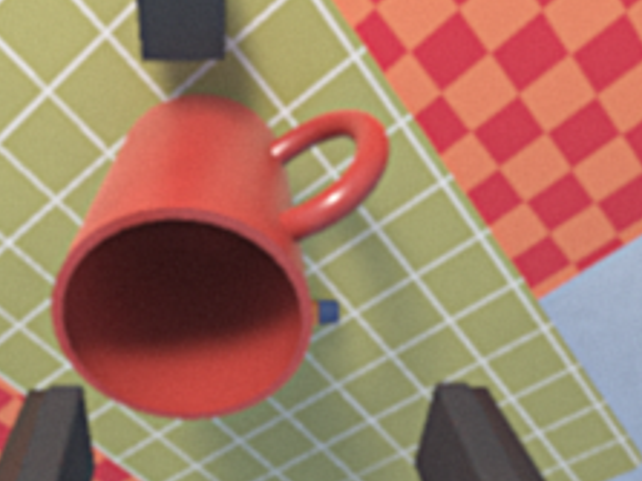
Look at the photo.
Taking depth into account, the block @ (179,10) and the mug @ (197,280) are 10 cm apart.
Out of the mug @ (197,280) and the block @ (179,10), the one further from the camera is the mug.
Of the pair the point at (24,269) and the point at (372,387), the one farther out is the point at (372,387).
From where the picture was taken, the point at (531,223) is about 28 cm away.
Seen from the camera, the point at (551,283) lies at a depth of 30 cm.
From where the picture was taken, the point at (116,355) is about 18 cm away.
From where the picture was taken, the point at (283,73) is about 23 cm away.
